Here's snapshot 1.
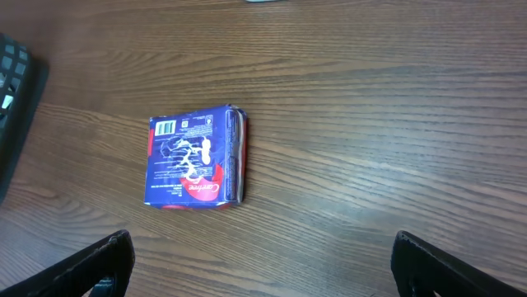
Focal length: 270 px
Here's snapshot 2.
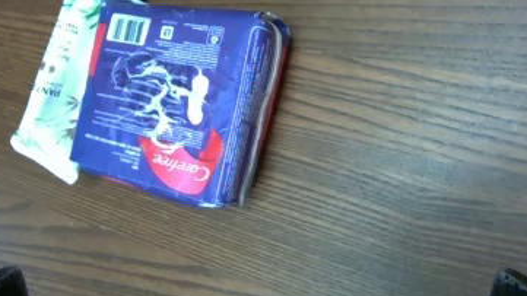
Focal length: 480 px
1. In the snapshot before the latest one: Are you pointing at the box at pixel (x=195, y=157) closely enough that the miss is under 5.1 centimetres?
nope
